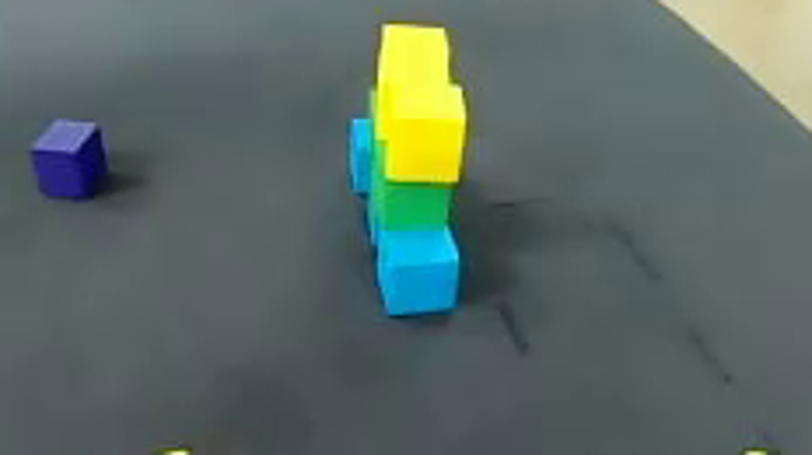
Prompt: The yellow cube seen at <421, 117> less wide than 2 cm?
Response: no

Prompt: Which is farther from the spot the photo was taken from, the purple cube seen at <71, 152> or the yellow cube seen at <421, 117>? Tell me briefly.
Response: The purple cube is the farther one.

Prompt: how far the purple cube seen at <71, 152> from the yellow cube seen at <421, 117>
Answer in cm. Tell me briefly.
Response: About 19.5 cm, straight-line.

